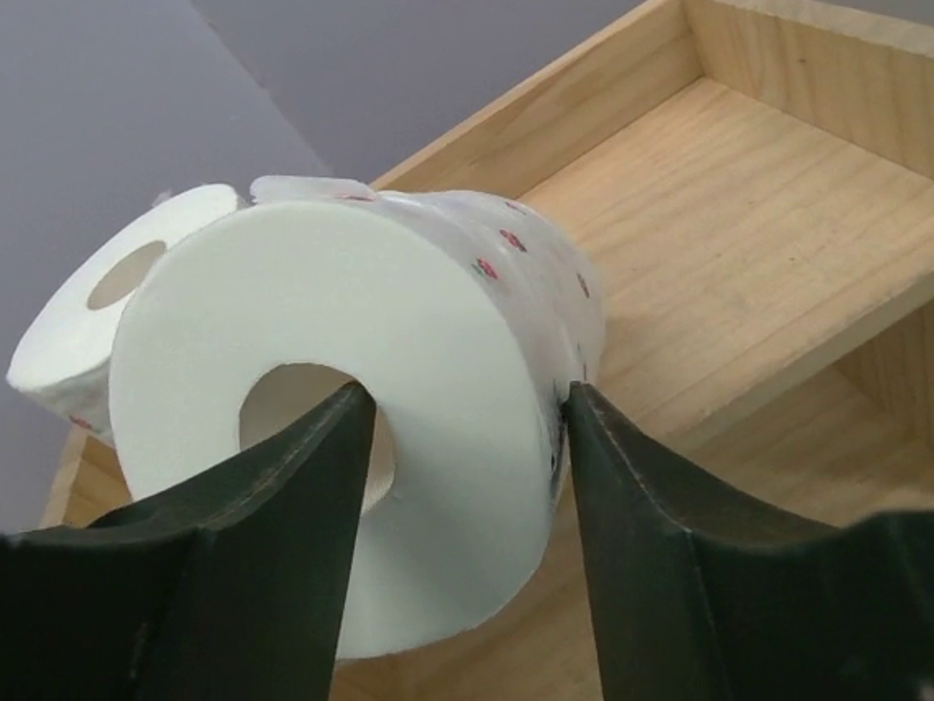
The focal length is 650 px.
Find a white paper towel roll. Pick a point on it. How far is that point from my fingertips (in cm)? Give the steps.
Where the fingertips would meet: pixel (469, 396), depth ~ 14.9 cm
White paper towel roll: pixel (59, 363), depth ~ 22.1 cm
Forward = object depth - fingertip depth = 22.1 - 14.9 = 7.2 cm
Right of the fingertips ~ -14.6 cm
Down from the fingertips ~ -0.2 cm
Total distance = sqrt(forward**2 + right**2 + down**2) = sqrt(7.2**2 + (-14.6)**2 + (-0.2)**2) = 16.3 cm
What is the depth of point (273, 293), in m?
0.13
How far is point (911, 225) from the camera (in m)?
0.23
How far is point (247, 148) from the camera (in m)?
0.55
